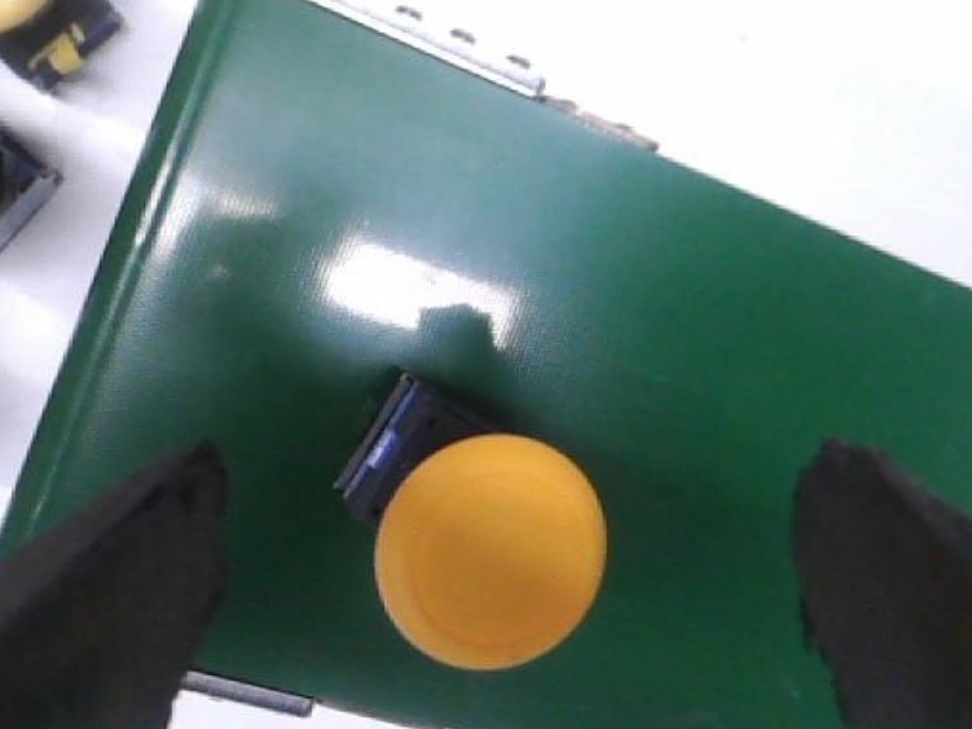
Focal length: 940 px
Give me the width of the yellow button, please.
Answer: Roughly 1.5 in.
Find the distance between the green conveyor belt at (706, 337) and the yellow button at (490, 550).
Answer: Roughly 3.9 in.
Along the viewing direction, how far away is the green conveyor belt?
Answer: Roughly 9.5 in.
